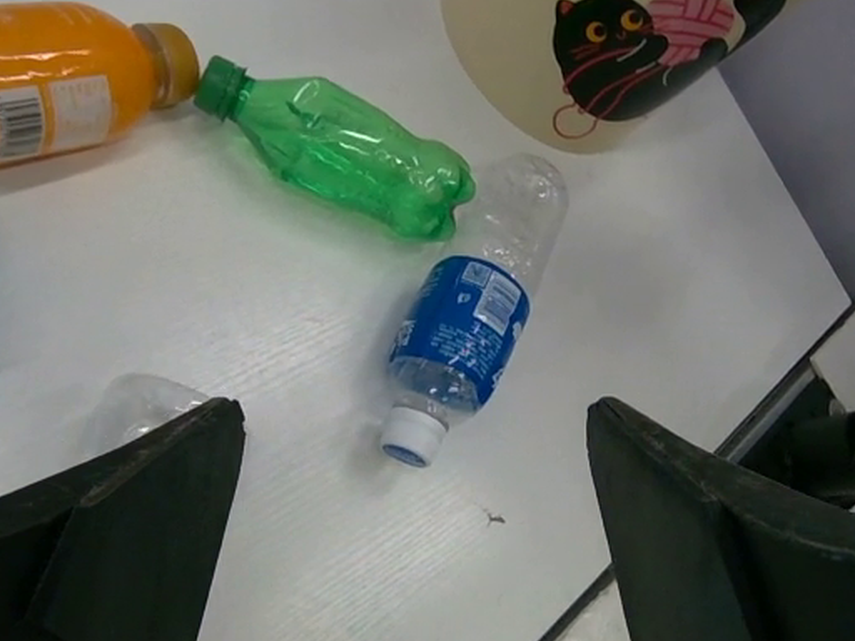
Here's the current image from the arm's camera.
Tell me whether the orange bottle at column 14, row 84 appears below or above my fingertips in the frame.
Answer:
The orange bottle at column 14, row 84 appears above the fingertips in the frame.
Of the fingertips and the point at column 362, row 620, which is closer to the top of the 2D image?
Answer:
The fingertips are closer to the top edge than the point at column 362, row 620.
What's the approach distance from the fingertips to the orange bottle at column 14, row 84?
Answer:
Still 16.4 centimetres.
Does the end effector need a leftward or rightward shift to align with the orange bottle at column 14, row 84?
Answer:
Hmm, left.
